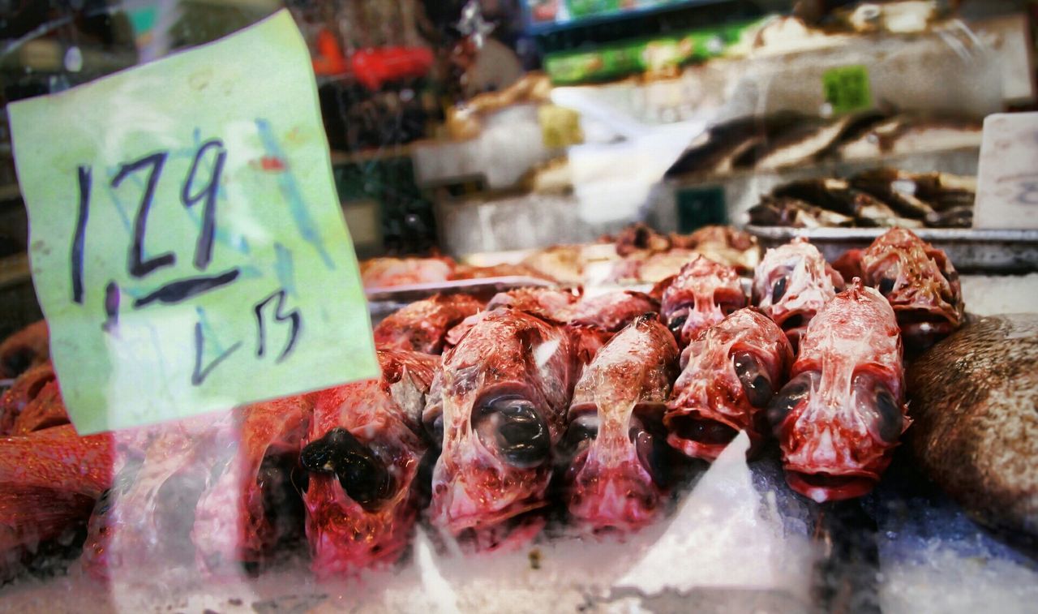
From this vantage point, how far off is the green price tag at (x=192, y=235)? A rough figure will do. Tell me briefly.
Along the camera's viewing axis, the green price tag at (x=192, y=235) is 13 inches out.
Can I get the width of the green price tag at (x=192, y=235)? A rough figure will do. Tell me briefly.
The estimated width of the green price tag at (x=192, y=235) is 4 inches.
